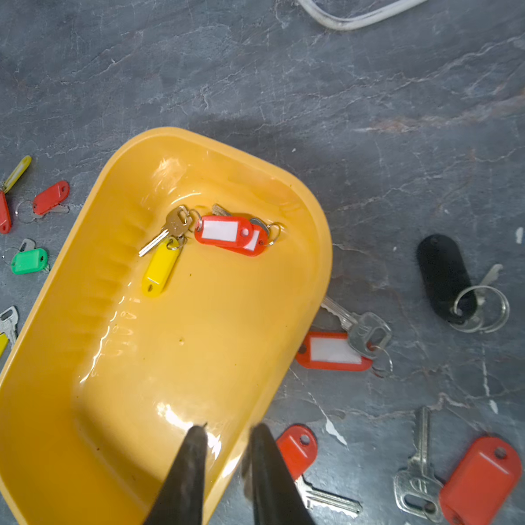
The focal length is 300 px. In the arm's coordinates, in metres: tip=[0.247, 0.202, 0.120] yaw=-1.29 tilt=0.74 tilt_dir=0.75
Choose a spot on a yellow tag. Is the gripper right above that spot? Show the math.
Yellow tag: pixel (160, 269)
Spot straight below the gripper: (229, 431)
Error right in the image ~ -0.104 m
Error up in the image ~ 0.071 m
Image right, in the arm's axes = (cos(yaw), sin(yaw)) = (cos(-1.29), sin(-1.29)) = (0.277, -0.961)
Image up, in the arm's axes = (-sin(yaw), cos(yaw)) = (0.961, 0.277)
Move = error right * image right + error up * image up = -0.104 * (0.277, -0.961) + 0.071 * (0.961, 0.277) = (0.039, 0.120) m
Goal = tip + move = (0.247, 0.202) + (0.039, 0.120) = (0.286, 0.322) m
Length of the move = sqrt(0.039**2 + 0.120**2) = 0.126 m
Lined up (within 0.02 m)? 0.126 >= 0.02, so no
